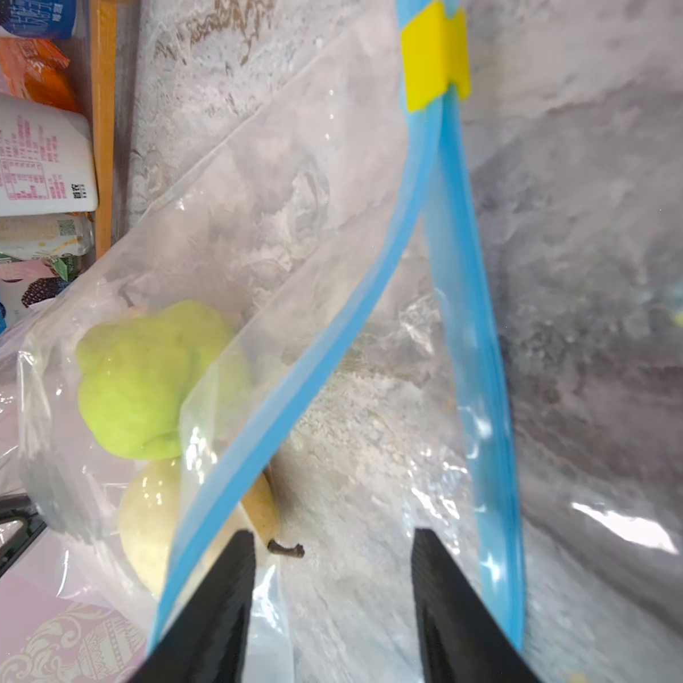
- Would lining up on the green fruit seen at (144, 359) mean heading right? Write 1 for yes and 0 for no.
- 0
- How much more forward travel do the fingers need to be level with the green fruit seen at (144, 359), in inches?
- 3.0in or so.
